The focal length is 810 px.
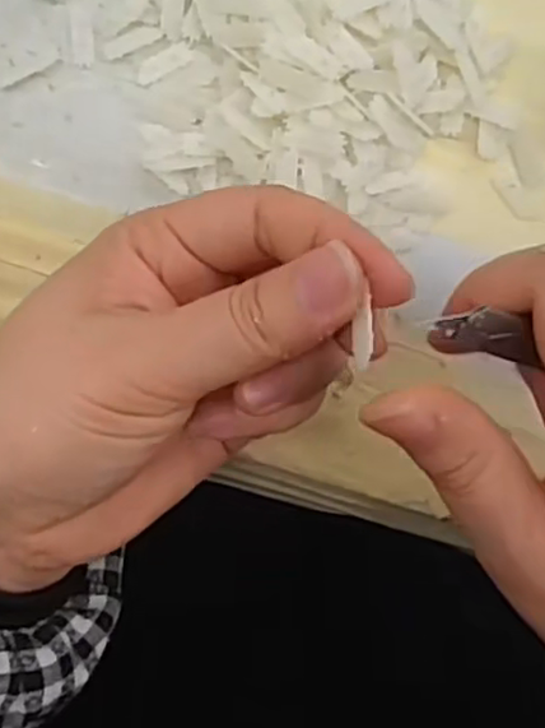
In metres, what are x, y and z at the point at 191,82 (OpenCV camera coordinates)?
(-0.026, -0.091, 0.251)

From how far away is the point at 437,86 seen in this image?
0.838 feet

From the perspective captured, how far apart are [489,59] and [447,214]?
0.05 meters

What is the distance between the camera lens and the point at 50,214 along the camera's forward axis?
0.25 meters

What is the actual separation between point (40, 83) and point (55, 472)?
13.4 cm

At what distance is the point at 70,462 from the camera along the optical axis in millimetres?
182

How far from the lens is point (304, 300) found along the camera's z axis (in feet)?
0.57

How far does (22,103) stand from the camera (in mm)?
251

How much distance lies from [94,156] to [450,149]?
0.377 feet

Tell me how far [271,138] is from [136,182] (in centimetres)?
4.5

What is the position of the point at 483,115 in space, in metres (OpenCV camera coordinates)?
(0.068, -0.081, 0.256)

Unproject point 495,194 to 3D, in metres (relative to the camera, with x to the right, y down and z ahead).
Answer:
(0.074, -0.057, 0.263)

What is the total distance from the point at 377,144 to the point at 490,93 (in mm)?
43

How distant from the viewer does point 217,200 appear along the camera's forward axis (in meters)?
0.20

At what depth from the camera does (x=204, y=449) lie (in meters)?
0.22

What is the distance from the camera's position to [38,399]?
0.589ft

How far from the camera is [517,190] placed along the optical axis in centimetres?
26.3
